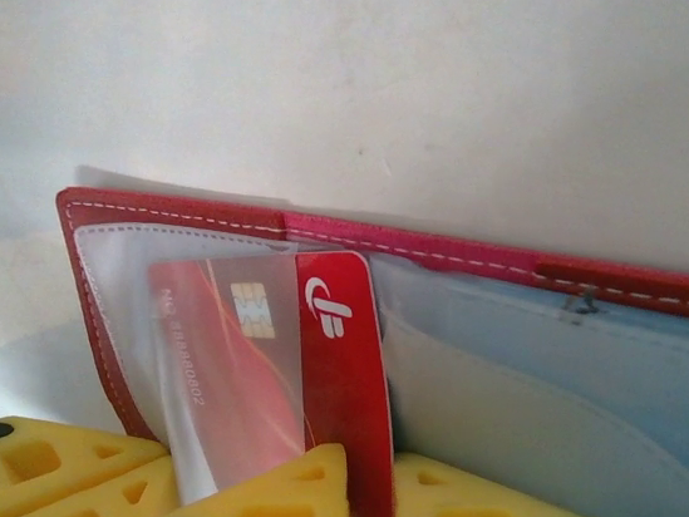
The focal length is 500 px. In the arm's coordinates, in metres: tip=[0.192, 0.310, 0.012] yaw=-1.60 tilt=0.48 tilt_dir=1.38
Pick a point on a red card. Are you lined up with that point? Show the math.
Red card: at (340, 374)
Spot straight below the gripper: (376, 473)
Offset right in the picture: about -0.006 m
Offset up in the picture: about 0.023 m
Picture right, in the arm's axes = (cos(yaw), sin(yaw)) = (cos(-1.60), sin(-1.60)) = (-0.029, -1.000)
Picture up, in the arm's axes = (-sin(yaw), cos(yaw)) = (1.000, -0.029)
Move = offset right * picture right + offset up * picture up = -0.006 * (-0.029, -1.000) + 0.023 * (1.000, -0.029) = (0.023, 0.005) m
New position = tip + move = (0.192, 0.310) + (0.023, 0.005) = (0.215, 0.315) m
Length of the move = sqrt(0.023^2 + 0.005^2) = 0.024 m
Lined up (within 0.02 m)? 0.024 >= 0.02, so no
